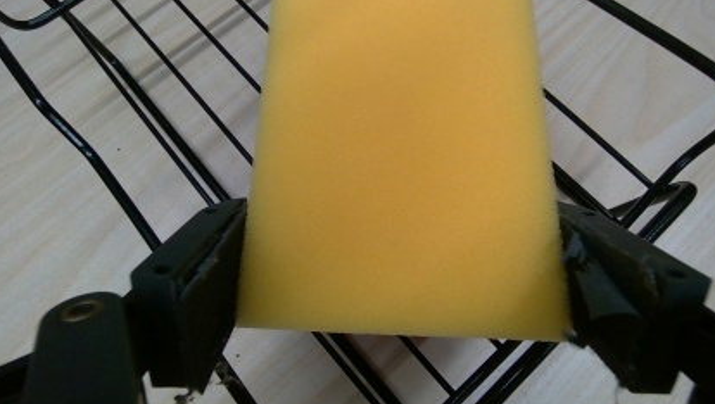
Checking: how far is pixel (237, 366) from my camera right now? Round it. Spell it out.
Fourteen centimetres.
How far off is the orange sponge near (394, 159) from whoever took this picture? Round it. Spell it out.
Eight centimetres.
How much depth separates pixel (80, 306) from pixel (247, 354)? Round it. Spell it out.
Eight centimetres.
